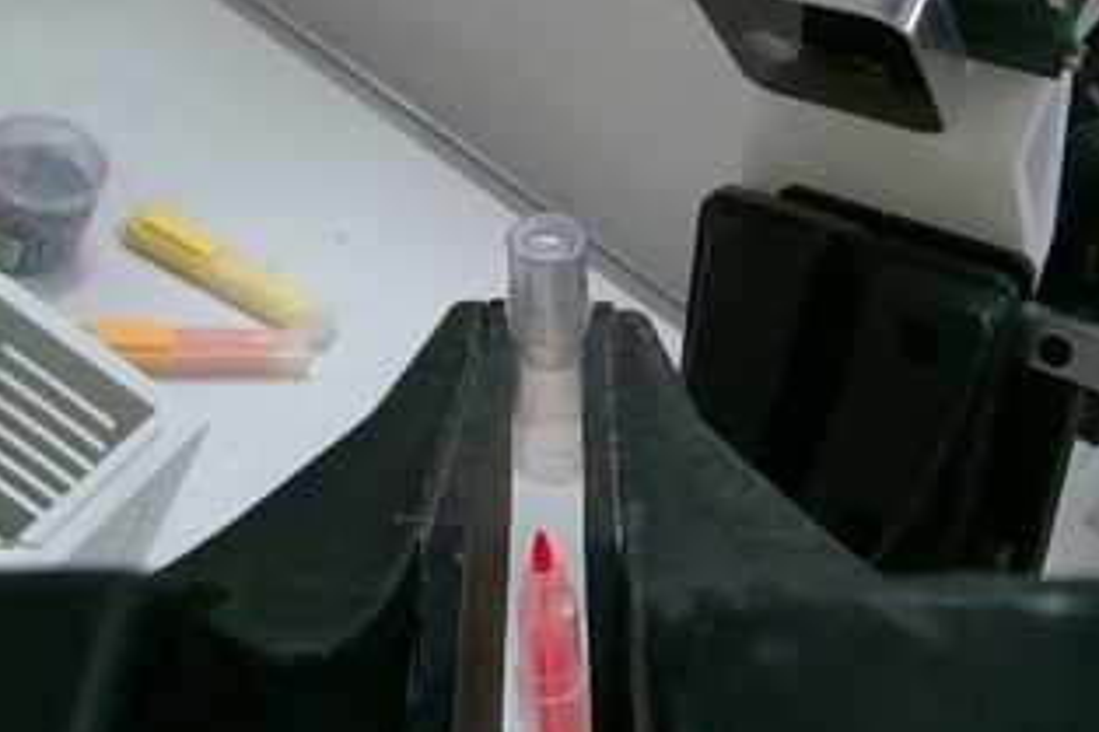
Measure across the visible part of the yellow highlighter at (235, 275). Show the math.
Actual span: about 11.8 cm
Opposite edges: (129, 218), (333, 327)
Span in pixels = sqrt((333 - 129)^2 + (327 - 218)^2) = 231 px
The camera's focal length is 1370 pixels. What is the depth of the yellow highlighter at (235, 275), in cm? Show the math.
Distance = focal length * actual span / span in pixels = 1370 * 11.8 / 231 = 70.0 cm
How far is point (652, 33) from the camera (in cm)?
90.5
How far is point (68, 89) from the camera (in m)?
0.770
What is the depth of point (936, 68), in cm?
22.1
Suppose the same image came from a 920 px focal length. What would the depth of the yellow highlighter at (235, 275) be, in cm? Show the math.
Distance = focal length * actual span / span in pixels = 920 * 11.8 / 231 = 47.0 cm
